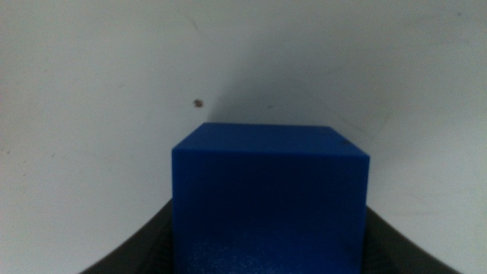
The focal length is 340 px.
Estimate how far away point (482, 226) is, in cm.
16.4
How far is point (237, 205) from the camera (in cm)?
9.9
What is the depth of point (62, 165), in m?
0.16
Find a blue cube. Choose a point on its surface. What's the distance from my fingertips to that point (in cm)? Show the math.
Where the fingertips would meet: pixel (262, 228), depth ≈ 11.9 cm
Blue cube: pixel (270, 199), depth ≈ 9.9 cm
Forward = object depth - fingertip depth = 9.9 - 11.9 = -2.0 cm
Right of the fingertips ≈ 0.1 cm
Down from the fingertips ≈ -1.4 cm
Straight-line distance = √(forward² + right² + down²) = √((-2.0)² + 0.1² + (-1.4)²) = 2.4 cm
